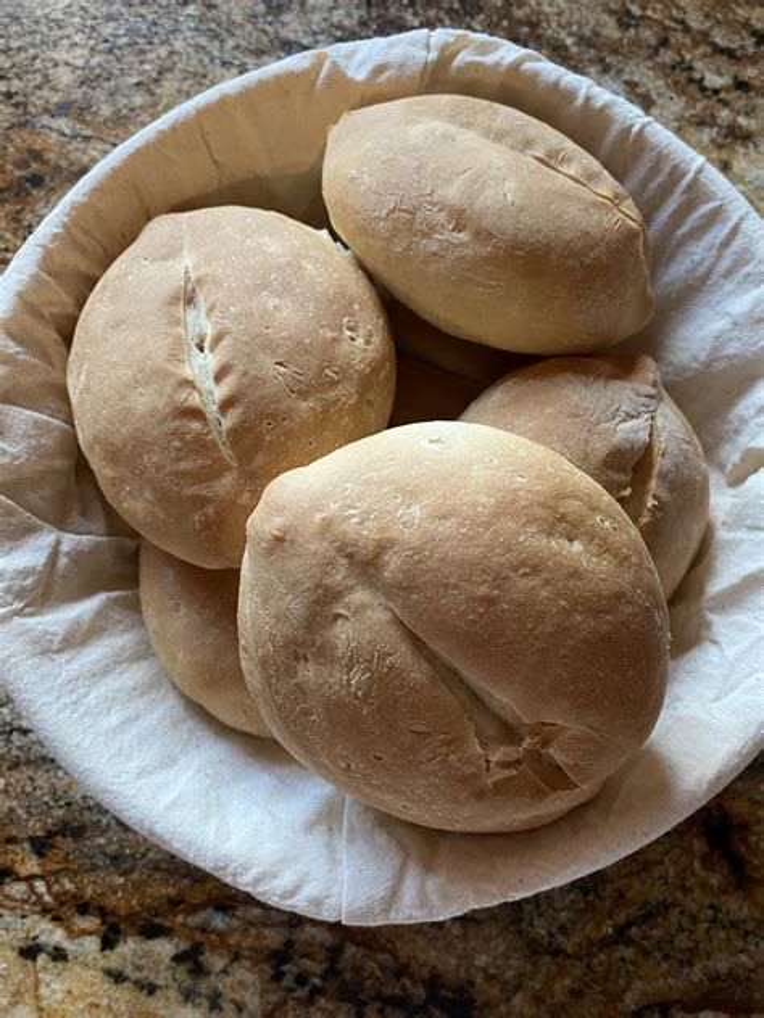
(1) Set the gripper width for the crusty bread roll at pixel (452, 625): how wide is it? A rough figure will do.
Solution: 96 millimetres
